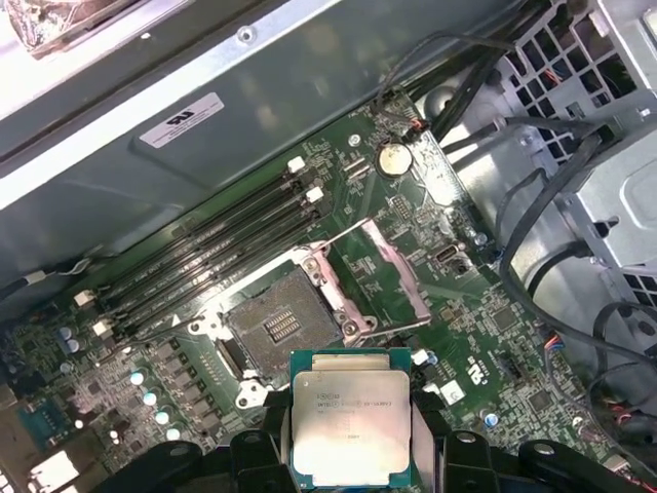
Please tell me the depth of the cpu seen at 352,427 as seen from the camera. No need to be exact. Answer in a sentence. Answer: I'd say 143 millimetres.
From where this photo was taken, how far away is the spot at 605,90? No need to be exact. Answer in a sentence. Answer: It's 200 millimetres away.
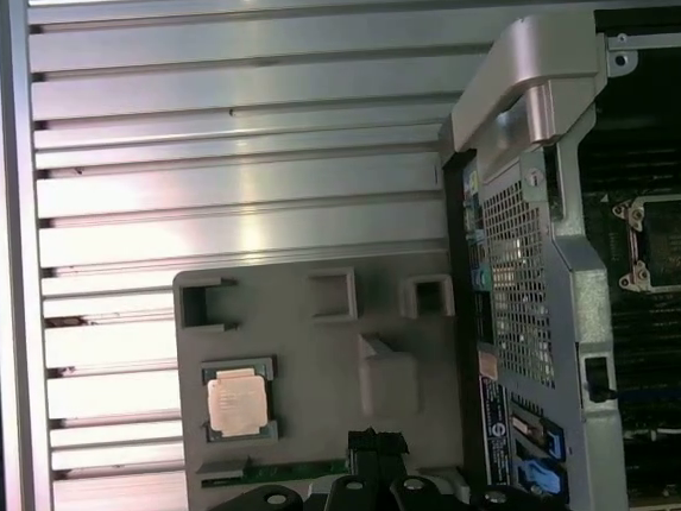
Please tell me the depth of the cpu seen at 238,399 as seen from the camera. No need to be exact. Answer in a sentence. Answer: I'd say 345 millimetres.
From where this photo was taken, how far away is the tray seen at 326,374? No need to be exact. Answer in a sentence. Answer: It's 362 millimetres away.
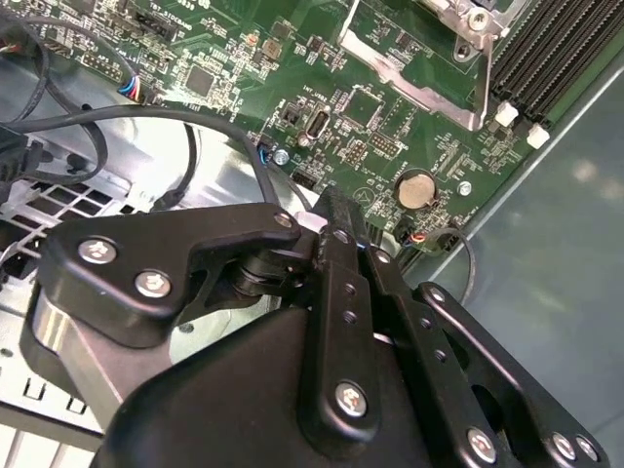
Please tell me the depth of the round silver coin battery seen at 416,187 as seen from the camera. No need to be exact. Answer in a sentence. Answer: I'd say 207 millimetres.
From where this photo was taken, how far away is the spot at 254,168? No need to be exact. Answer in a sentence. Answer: It's 174 millimetres away.
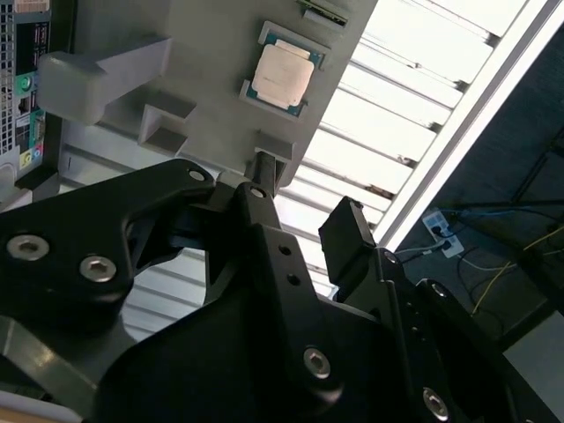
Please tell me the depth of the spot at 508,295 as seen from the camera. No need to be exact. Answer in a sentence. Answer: I'd say 1522 millimetres.
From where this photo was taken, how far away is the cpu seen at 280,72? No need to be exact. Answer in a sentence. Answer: It's 280 millimetres away.
